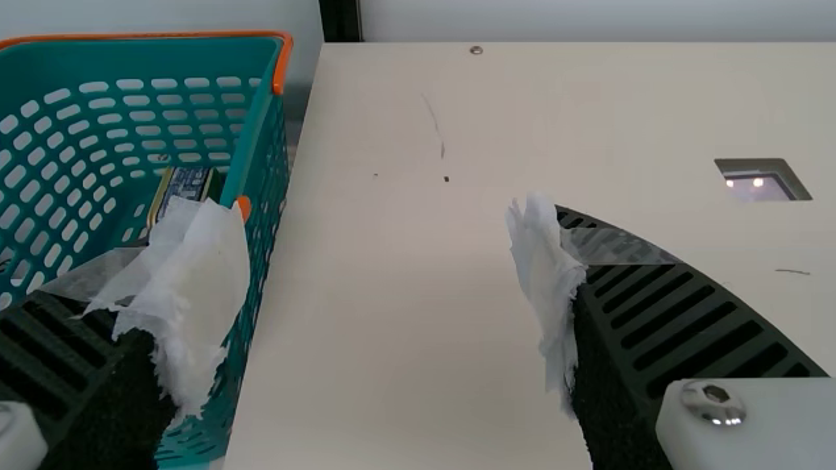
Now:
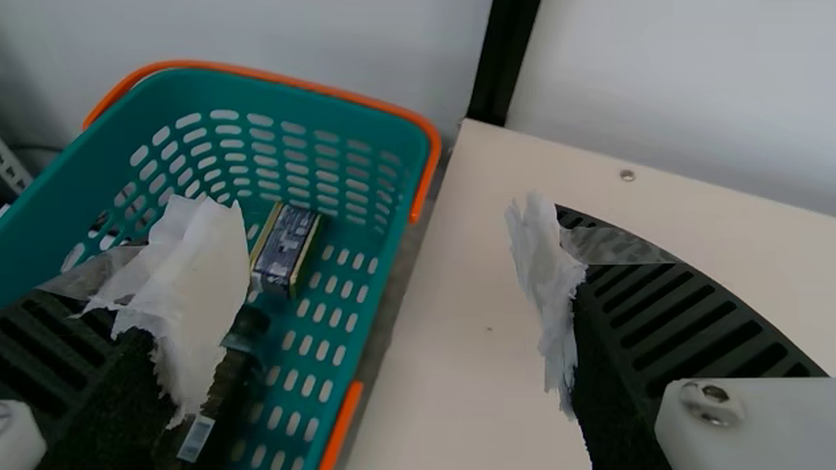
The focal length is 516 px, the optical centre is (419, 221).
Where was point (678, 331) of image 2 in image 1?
on the gripper
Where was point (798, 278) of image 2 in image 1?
[639, 86]
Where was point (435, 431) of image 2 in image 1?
[345, 261]
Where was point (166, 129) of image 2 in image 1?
[36, 114]
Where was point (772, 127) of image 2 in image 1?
out of view
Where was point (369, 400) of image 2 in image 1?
[277, 255]
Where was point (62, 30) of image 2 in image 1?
out of view
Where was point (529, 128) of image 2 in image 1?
[387, 44]
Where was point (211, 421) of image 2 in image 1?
hidden
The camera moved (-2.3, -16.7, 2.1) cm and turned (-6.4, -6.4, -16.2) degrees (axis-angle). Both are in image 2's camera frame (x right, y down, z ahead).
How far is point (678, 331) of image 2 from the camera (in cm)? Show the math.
In image 1: it moves with the camera, so can't triangulate
Estimated depth ~ 8.2 cm
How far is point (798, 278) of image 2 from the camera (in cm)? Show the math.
In image 1: (639, 86)
Lens distortion: small
Corrected for the turn = (639, 86) rotated by (6.4, 6.4, 16.2) degrees = (759, 95)
Disparity in y = 95 - 278 = -183 px
Pixels from centre = 95 - 221 = -126 px
Depth = (focal length * move down - pixels from centre * move ahead) / disparity = (516 * (-16.7) - (-126) * 2.1) / (-183) = (-8617.2 - (-264.6)) / (-183) = -8352.6 / (-183) = 45.6 cm
